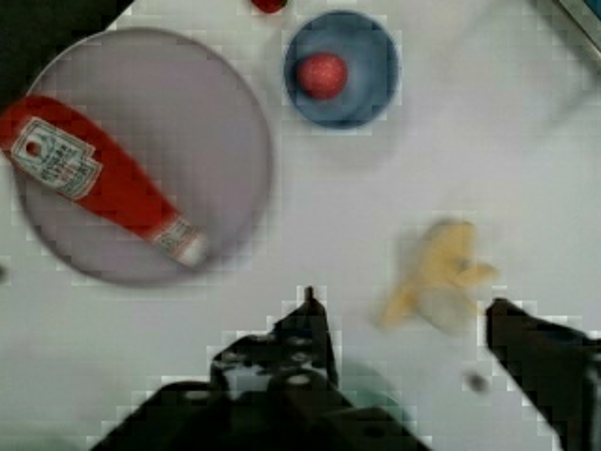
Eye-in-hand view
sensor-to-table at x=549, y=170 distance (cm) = 59.4
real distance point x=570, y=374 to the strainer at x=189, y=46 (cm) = no strainer visible
